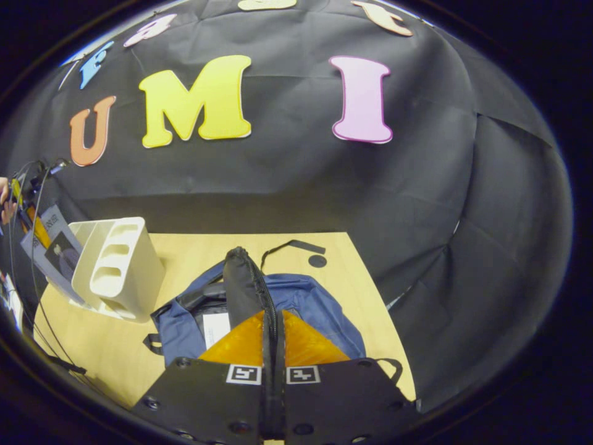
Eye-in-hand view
* **the white book located at (217, 327) ↔ the blue schoolbag located at (312, 309) distance:** 20.8 cm
* **the wooden table located at (189, 253) ↔ the surface at (406, 114) distance:** 84.1 cm
* **farther target (the small black disc located at (317, 261), the white book located at (217, 327)):** the small black disc
* **nearer of the blue schoolbag located at (312, 309) and the wooden table located at (189, 253):** the blue schoolbag
